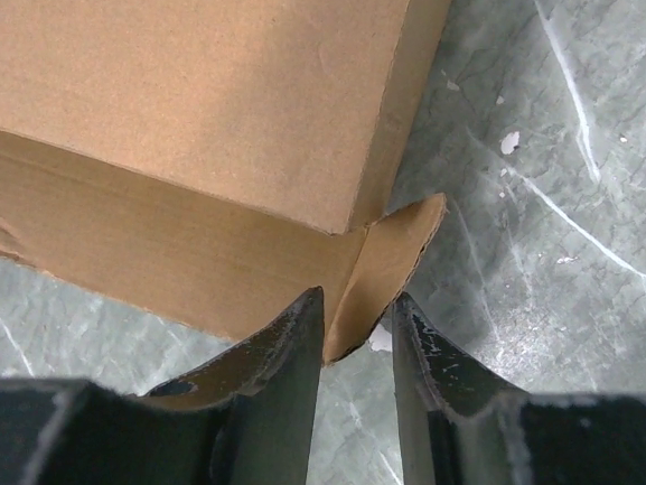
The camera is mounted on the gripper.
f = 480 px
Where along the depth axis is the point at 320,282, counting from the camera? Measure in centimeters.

17.1

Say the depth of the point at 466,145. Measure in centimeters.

17.0

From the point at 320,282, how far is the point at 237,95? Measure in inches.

2.8

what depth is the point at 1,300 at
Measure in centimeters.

23.5

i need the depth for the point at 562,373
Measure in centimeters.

17.1

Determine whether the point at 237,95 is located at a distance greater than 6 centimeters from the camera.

Yes

